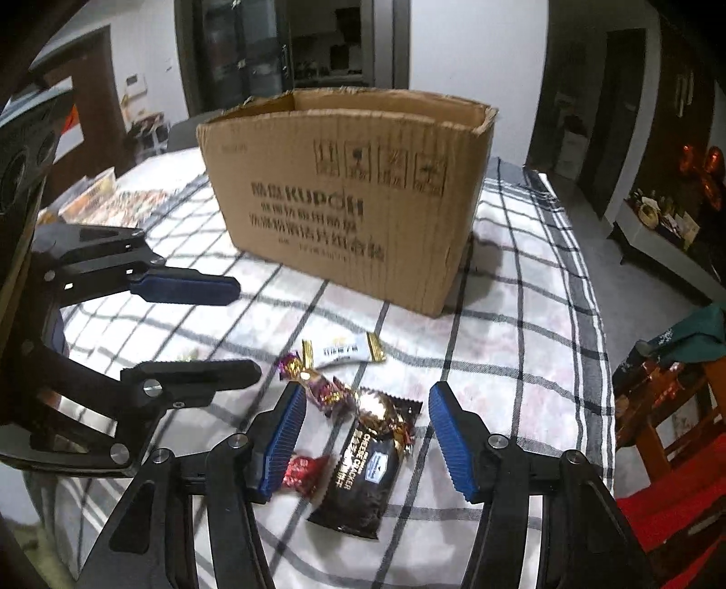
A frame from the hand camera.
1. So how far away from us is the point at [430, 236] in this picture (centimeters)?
That's 16.2 cm.
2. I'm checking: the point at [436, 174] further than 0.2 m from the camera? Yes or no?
no
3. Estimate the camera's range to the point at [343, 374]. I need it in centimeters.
The depth is 19.4 cm.
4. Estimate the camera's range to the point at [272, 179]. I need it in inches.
It's roughly 7.2 in from the lens.
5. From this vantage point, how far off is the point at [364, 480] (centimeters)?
Roughly 13.7 cm from the viewpoint.
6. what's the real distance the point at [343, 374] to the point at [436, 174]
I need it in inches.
Around 5.6 in.
